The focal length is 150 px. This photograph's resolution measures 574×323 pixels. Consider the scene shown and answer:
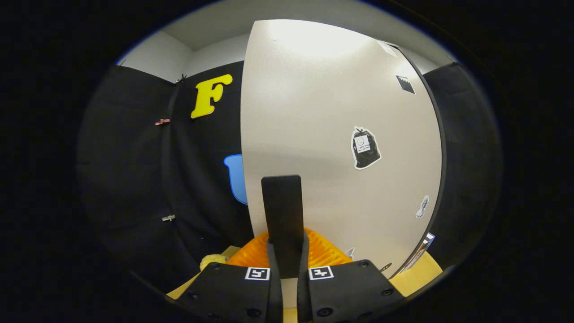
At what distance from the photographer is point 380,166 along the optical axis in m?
0.174

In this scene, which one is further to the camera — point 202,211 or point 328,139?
point 202,211

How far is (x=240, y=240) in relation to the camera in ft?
2.291

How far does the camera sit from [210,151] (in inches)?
26.35

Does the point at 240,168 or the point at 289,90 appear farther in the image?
the point at 240,168

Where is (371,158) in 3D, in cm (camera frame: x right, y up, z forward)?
(10.5, 1.4, 17.2)

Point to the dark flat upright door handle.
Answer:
(282, 211)

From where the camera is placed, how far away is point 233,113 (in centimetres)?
65.4

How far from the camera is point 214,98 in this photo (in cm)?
65.2

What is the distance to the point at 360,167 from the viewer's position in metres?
0.171

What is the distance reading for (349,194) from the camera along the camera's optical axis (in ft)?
0.566

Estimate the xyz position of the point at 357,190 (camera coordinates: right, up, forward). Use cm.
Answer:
(8.5, -3.5, 17.3)

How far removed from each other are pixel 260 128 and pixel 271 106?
0.034 meters

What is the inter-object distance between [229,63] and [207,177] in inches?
31.78

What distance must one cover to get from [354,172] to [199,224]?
88.0 cm

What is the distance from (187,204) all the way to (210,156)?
364 mm

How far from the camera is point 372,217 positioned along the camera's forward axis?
0.586ft

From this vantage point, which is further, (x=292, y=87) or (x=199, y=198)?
(x=199, y=198)
